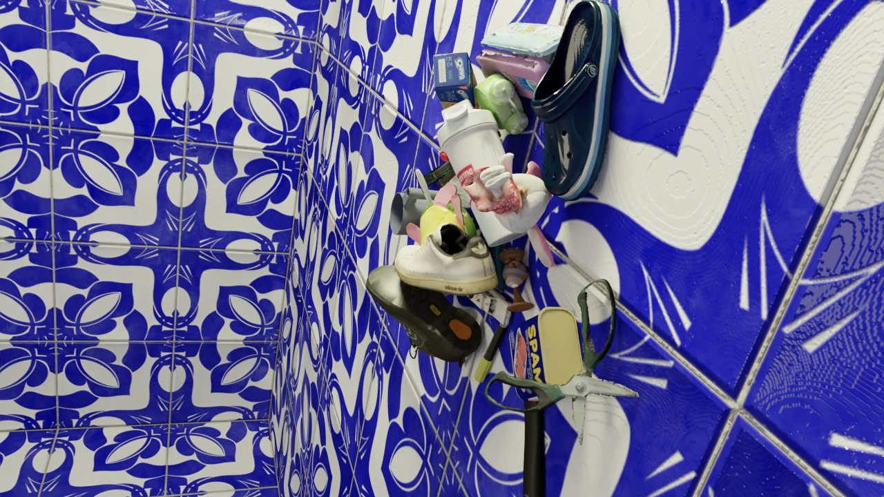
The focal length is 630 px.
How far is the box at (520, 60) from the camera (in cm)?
94.7
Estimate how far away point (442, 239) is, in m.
1.12
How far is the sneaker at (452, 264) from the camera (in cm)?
102.7
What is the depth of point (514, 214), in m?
0.81
